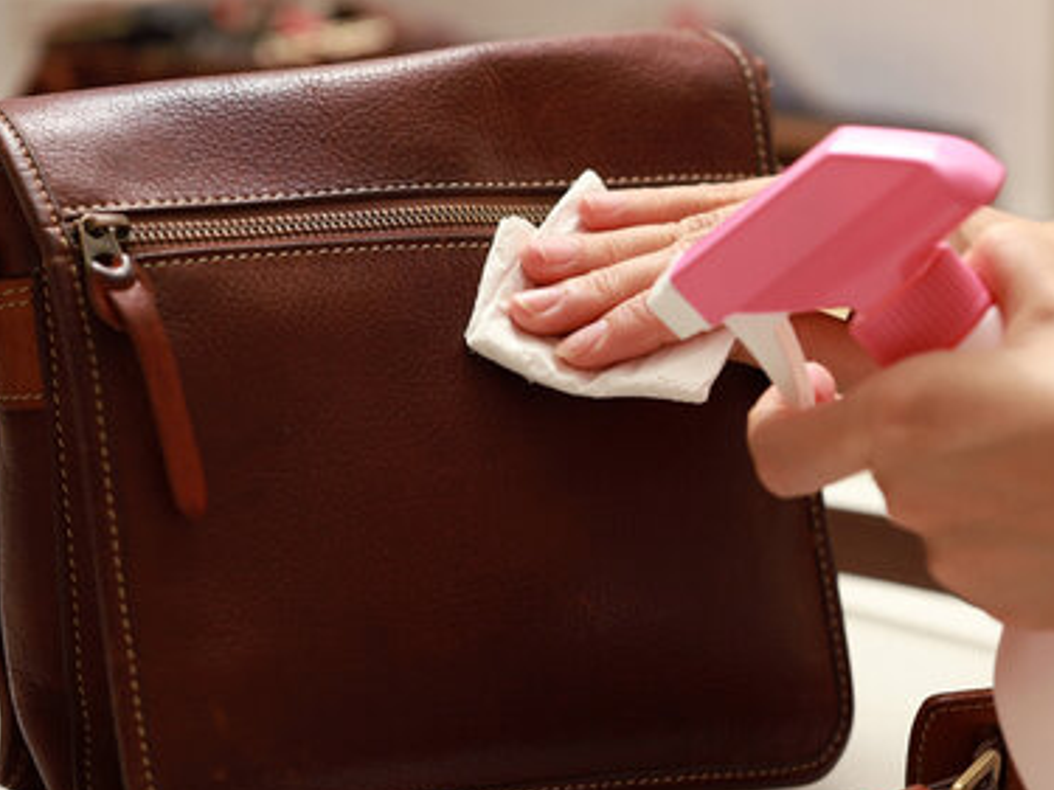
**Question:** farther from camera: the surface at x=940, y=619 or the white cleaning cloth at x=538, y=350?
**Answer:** The surface at x=940, y=619.

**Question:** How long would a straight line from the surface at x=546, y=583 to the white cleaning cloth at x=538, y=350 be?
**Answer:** 7.8 centimetres.

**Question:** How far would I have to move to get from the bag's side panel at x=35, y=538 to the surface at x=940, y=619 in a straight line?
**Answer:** 39.4 centimetres.

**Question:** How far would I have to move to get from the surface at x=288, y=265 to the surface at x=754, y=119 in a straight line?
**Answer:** 20.8 centimetres.

